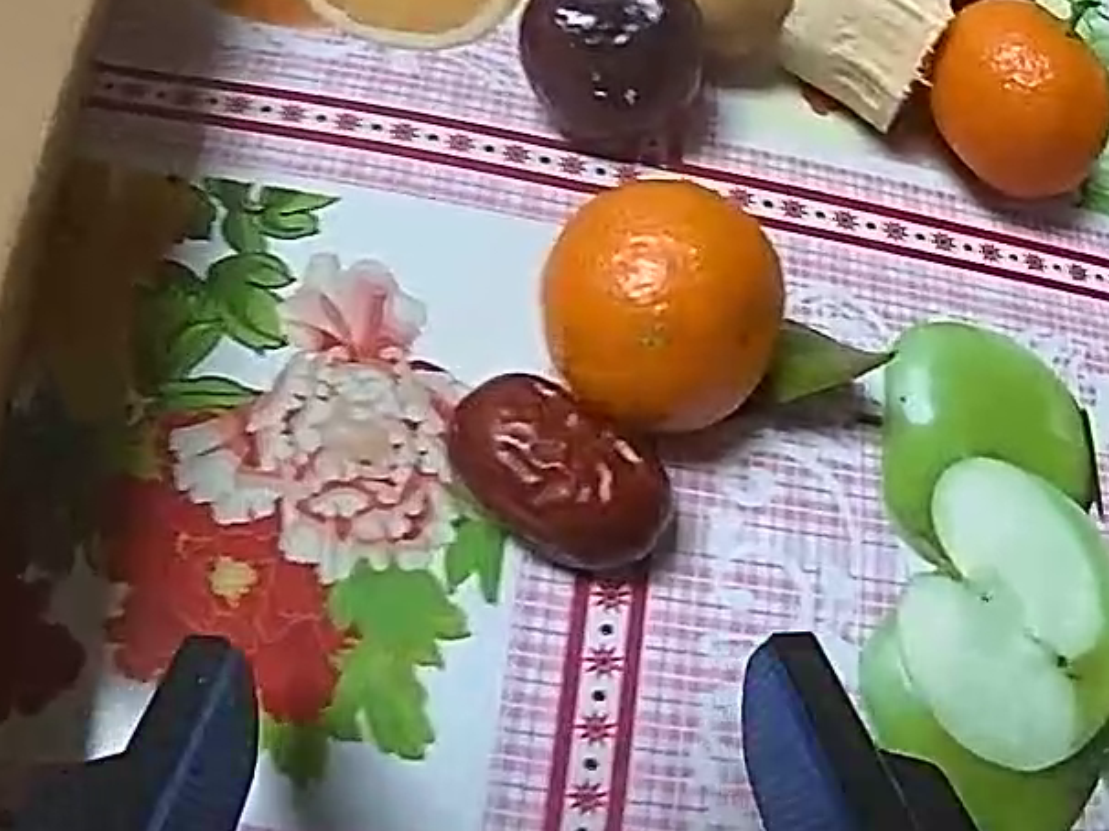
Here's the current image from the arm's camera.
Query: Give the 3D coordinates of the dark plum relative to the camera origin, in centimetres, with the axis convention x right, y down, z forward.
Result: 1.7, -4.7, 16.9
Query: Give the position of the red date in the camera frame (x right, y down, z forward), in centimetres.
Result: 0.8, 1.0, 14.1
